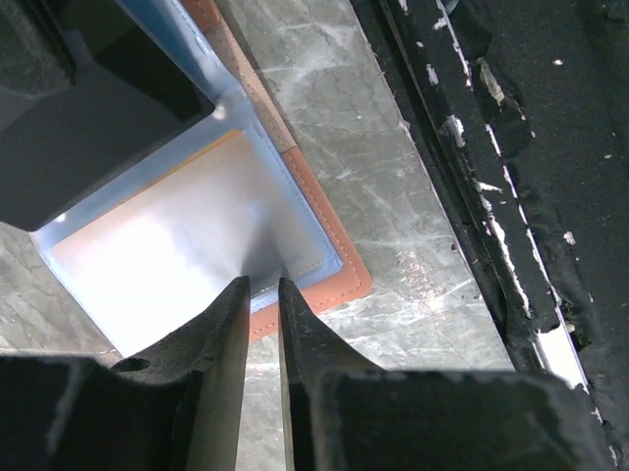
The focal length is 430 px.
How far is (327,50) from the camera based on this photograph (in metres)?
0.127

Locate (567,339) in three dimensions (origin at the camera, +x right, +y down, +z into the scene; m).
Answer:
(0.088, 0.036, 0.154)

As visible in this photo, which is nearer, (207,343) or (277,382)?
(207,343)

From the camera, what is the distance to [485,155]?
134 millimetres

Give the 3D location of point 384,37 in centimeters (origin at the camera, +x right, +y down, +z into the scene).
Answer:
(2.0, -5.8, 12.5)

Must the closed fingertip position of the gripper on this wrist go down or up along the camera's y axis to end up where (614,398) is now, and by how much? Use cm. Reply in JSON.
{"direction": "down", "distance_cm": 4.1}

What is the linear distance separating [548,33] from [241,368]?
12.8cm

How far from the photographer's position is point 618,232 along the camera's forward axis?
0.138 m

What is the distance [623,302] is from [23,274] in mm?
230

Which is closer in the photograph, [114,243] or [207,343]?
[207,343]

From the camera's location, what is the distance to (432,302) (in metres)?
0.156

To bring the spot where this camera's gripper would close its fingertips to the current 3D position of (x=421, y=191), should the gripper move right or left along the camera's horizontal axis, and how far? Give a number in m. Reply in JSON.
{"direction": "right", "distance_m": 0.052}

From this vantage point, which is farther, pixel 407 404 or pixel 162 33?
pixel 162 33

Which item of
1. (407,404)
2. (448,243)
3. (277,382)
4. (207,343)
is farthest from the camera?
(277,382)

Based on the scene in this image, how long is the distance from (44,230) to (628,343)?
0.211m

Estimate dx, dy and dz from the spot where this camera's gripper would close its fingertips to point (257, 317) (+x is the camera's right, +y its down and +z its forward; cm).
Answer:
(-0.5, 1.4, 1.6)

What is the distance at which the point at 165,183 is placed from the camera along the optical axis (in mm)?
141

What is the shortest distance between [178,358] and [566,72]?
0.412ft

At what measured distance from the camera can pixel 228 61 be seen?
5.16 inches

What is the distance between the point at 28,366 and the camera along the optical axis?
3.2cm

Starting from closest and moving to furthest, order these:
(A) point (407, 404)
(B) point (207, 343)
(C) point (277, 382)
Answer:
(A) point (407, 404)
(B) point (207, 343)
(C) point (277, 382)

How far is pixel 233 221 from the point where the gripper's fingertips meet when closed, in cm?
2.6

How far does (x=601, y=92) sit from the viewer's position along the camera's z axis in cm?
12.4

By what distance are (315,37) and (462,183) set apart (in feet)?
0.210

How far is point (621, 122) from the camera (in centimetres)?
12.6

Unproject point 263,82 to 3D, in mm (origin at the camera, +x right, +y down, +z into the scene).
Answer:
(-16, -48, 133)

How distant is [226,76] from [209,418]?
0.334 ft
